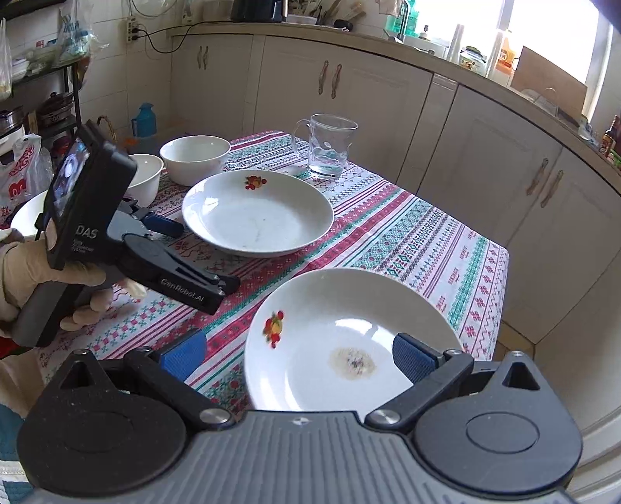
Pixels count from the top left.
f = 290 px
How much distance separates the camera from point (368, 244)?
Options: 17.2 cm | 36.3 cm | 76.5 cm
36.3 cm
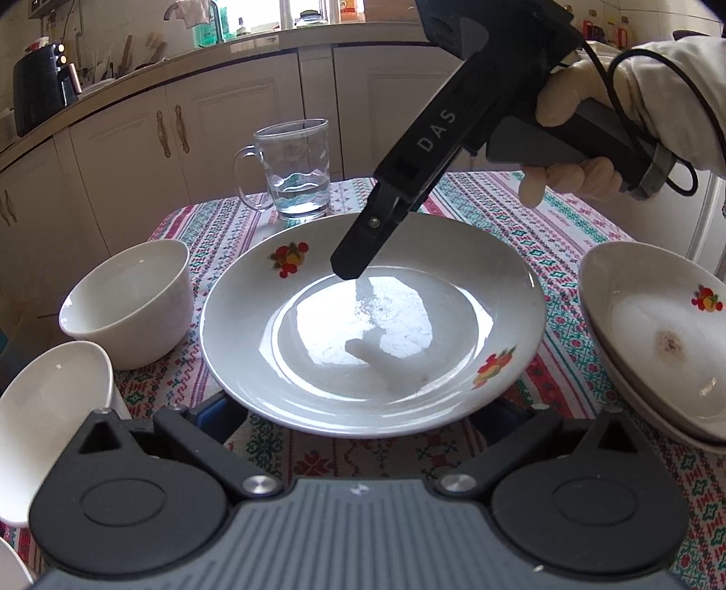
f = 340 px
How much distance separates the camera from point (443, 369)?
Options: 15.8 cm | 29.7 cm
15.8 cm
